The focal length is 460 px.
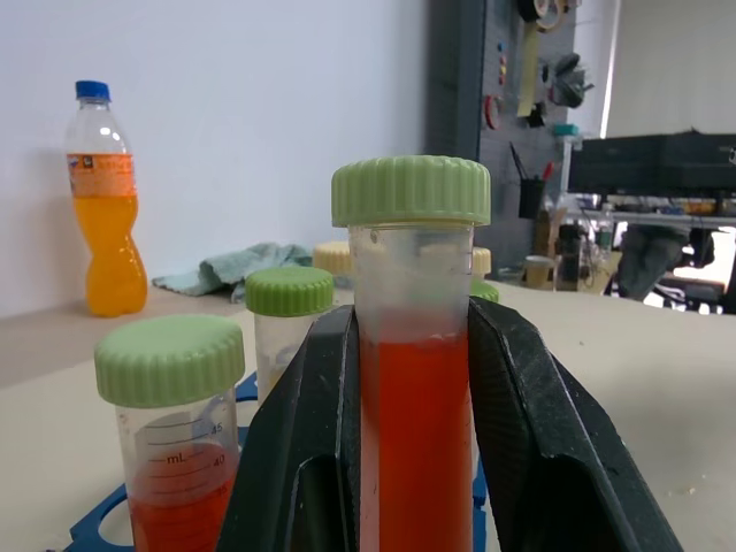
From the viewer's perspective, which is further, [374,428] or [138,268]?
[138,268]

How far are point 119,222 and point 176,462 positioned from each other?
437 mm

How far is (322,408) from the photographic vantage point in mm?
63

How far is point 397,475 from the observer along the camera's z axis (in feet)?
0.30

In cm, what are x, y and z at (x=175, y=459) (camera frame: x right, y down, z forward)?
(-4.8, 4.5, 11.0)

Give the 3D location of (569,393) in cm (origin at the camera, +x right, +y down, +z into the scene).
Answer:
(2.9, 1.7, 6.5)

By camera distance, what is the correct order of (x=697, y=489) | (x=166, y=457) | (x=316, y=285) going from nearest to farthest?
(x=166, y=457) < (x=316, y=285) < (x=697, y=489)

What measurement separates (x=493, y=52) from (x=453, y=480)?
45.82 inches

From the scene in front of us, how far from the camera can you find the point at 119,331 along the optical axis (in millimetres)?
116

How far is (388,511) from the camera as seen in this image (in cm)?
9.4

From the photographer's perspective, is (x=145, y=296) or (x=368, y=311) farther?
(x=145, y=296)

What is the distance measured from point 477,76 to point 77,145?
34.17 inches

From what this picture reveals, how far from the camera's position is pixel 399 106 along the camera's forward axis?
3.403ft

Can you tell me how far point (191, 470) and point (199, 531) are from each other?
0.02 m

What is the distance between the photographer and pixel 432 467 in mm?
91

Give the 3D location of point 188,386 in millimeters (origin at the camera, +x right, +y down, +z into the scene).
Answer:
(-42, 25, 103)

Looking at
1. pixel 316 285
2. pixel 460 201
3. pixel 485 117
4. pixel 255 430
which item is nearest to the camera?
pixel 255 430

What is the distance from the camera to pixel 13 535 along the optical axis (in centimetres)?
19.4

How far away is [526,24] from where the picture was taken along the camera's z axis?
1181mm

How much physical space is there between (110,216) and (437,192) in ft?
1.57

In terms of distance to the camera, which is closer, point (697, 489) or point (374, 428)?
point (374, 428)

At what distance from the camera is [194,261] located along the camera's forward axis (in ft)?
2.20

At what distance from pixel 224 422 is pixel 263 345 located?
53mm
